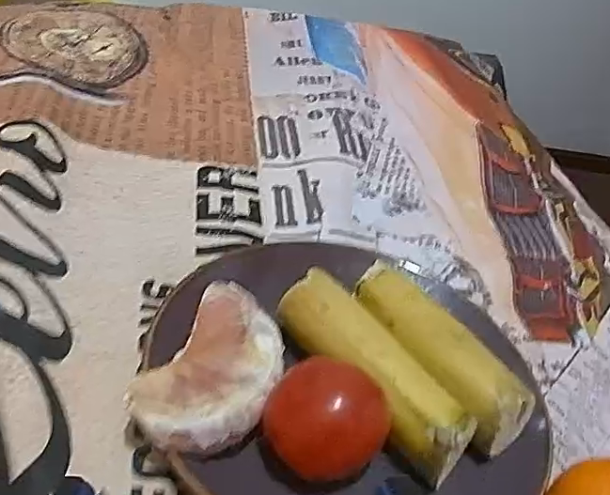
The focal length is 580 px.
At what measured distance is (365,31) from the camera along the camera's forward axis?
1.893ft

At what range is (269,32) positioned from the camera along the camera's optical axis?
0.56m

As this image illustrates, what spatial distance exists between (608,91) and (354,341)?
2.03 meters

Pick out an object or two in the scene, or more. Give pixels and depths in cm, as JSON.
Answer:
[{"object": "dark plate", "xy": [506, 487], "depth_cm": 22.9}, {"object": "red tomato", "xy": [324, 419], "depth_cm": 19.9}]

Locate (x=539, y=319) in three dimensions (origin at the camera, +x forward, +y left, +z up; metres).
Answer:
(0.341, -0.147, -0.041)

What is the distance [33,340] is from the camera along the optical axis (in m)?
0.24

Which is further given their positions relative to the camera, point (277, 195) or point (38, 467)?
point (277, 195)

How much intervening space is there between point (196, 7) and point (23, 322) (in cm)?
44.5

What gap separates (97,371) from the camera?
238 mm

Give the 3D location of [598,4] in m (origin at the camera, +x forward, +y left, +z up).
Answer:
(1.572, -0.945, 0.808)

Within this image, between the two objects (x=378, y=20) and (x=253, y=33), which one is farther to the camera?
(x=378, y=20)

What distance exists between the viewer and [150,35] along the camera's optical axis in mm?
497

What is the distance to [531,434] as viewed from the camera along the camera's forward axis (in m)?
0.25

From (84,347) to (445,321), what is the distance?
170 mm

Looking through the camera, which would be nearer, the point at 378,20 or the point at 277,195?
the point at 277,195

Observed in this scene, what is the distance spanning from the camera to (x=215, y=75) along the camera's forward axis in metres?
0.48

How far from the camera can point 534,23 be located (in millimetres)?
1553

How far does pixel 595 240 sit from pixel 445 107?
174 mm
